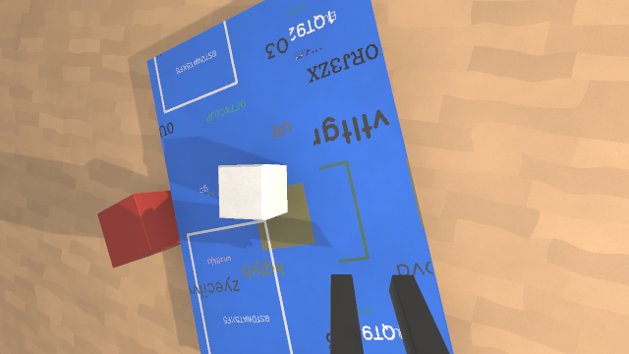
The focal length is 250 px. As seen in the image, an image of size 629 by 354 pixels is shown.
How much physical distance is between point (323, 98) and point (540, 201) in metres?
0.130

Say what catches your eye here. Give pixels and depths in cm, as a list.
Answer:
- cube [140, 226]: 17.2 cm
- block [253, 191]: 13.4 cm
- book [338, 177]: 14.9 cm

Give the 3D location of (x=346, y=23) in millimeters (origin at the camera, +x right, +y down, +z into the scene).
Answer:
(19, -89, 145)

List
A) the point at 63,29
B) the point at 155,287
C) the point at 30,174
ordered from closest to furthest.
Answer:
the point at 155,287
the point at 63,29
the point at 30,174

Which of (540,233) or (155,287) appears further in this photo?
(155,287)

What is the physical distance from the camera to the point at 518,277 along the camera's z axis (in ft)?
0.450

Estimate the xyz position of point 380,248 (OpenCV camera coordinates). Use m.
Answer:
(0.037, 0.040, 0.142)

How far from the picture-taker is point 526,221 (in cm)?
13.5

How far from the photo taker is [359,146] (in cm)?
14.4

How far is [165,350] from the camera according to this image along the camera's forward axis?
224 millimetres

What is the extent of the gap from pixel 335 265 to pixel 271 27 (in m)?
0.155

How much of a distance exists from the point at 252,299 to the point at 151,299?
12.3 centimetres

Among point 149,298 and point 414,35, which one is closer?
point 414,35

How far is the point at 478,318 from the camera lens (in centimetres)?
14.4

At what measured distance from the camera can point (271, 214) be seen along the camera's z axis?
0.140 metres

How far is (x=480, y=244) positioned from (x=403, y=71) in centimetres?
11.1

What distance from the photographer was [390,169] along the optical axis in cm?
13.9

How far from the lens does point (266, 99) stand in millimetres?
163
